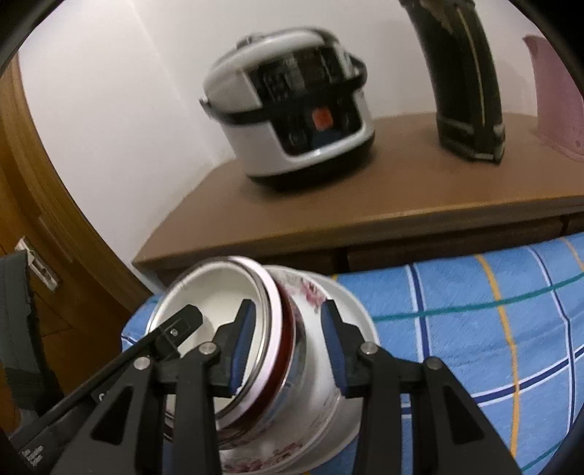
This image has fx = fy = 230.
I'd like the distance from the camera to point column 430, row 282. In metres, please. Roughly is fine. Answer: around 0.17 m
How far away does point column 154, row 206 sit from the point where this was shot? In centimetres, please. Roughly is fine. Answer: around 43 cm
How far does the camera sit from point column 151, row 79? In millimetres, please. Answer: around 378 mm
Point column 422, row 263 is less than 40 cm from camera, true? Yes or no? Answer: yes
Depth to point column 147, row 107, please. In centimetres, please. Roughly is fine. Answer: around 39 cm
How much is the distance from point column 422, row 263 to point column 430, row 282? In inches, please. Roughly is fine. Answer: around 1 in
